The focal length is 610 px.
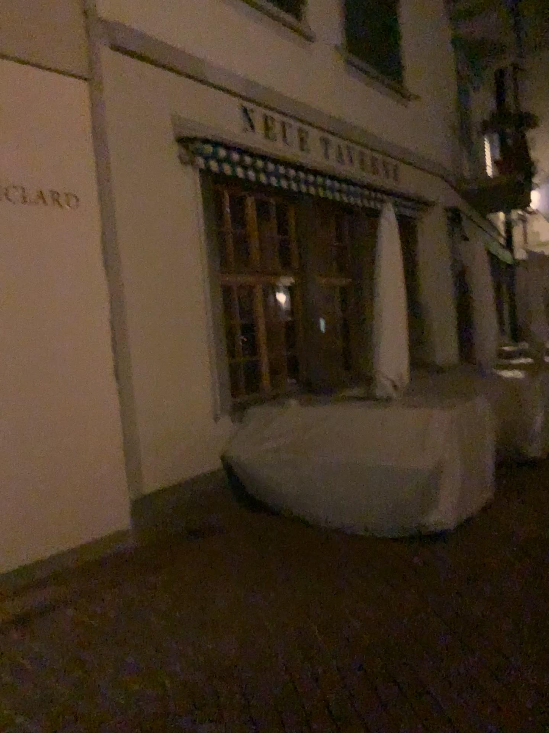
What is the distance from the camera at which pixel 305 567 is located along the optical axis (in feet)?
12.8

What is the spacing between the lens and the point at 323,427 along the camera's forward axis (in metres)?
4.72

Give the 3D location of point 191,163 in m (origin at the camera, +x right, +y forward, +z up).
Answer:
(-0.66, 4.97, 1.58)

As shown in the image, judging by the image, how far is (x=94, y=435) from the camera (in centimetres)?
417

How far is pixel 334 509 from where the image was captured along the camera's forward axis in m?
4.41

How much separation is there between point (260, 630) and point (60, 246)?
2646 millimetres

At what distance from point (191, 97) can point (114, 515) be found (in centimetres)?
330

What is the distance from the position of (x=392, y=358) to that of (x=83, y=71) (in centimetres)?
297

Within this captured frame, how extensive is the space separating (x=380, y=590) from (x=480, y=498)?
63.7 inches

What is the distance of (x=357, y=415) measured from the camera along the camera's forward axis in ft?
15.0

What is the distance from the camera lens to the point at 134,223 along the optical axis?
4465 mm

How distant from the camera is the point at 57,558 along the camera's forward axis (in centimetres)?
393

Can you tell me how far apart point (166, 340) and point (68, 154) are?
1.46 meters

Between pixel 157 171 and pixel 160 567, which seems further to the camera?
pixel 157 171

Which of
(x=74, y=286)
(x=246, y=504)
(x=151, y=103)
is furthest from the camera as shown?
(x=246, y=504)

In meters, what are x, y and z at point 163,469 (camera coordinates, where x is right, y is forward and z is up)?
(-0.83, 4.61, -0.83)

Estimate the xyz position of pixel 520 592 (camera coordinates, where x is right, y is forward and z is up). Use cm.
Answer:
(140, 349, -133)

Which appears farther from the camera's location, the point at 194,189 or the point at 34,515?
the point at 194,189

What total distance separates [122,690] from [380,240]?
345cm

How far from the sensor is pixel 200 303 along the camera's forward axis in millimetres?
4984

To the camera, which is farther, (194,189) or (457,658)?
(194,189)

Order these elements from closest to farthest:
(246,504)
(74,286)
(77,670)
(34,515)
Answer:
(77,670)
(34,515)
(74,286)
(246,504)

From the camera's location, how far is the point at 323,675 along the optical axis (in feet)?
8.82
